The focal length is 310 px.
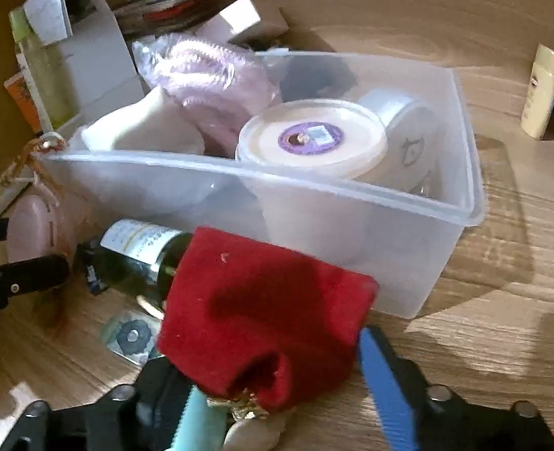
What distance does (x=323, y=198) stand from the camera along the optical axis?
0.10 meters

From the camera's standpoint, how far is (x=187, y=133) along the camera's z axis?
16.6cm

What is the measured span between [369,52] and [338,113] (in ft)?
0.73

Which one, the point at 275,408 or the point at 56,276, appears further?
the point at 56,276

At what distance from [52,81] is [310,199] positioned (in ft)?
1.23

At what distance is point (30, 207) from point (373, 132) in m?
0.20

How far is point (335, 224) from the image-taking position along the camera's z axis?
110mm

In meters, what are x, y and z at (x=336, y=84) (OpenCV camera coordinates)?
(0.046, -0.111, 0.224)

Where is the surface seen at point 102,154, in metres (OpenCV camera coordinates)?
(-0.087, -0.038, 0.139)

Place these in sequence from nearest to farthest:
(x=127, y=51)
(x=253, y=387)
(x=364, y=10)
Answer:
(x=253, y=387) → (x=127, y=51) → (x=364, y=10)

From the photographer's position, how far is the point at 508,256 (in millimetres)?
151

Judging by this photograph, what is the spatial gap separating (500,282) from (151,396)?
0.572 feet

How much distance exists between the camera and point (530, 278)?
0.14 meters

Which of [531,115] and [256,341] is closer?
[256,341]

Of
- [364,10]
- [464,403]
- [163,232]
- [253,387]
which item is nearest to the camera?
[464,403]

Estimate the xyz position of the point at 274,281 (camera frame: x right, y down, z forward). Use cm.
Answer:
(-0.1, 1.9, 10.7)

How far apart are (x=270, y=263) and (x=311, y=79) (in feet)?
0.59

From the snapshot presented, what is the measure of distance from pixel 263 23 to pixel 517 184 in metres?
0.27

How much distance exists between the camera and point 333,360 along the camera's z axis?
0.337ft

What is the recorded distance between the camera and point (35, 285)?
0.450 ft

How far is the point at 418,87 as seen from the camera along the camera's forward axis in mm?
195

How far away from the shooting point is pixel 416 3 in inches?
9.56

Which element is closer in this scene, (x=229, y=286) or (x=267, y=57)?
(x=229, y=286)
